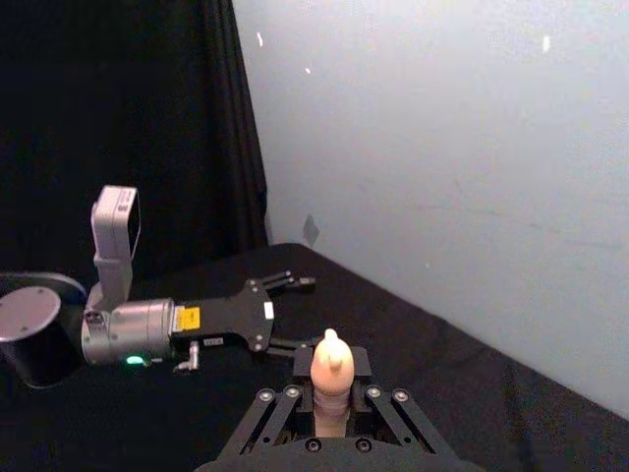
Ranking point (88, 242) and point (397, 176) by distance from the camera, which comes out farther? Point (88, 242).
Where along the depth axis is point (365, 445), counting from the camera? Approximately 97 millimeters.
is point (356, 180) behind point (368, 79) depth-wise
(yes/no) Yes.
